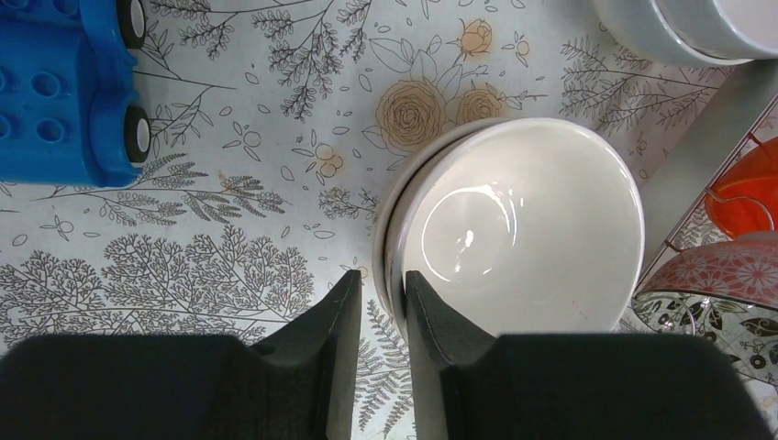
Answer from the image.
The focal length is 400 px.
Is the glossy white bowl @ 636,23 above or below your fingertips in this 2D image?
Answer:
above
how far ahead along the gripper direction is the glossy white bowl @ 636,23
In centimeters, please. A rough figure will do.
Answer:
11 cm
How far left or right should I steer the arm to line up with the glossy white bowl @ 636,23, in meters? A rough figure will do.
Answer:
right 0.12 m
